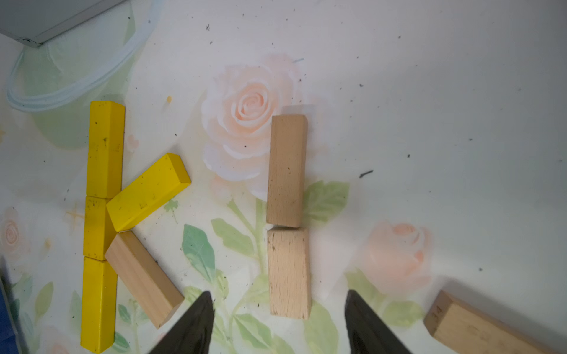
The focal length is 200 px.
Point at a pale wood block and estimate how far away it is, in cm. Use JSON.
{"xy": [288, 241], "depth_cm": 14.6}
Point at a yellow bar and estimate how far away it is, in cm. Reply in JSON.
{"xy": [107, 112], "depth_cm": 19.3}
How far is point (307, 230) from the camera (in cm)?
15.2
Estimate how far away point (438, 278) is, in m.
0.131
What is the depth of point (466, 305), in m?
0.123
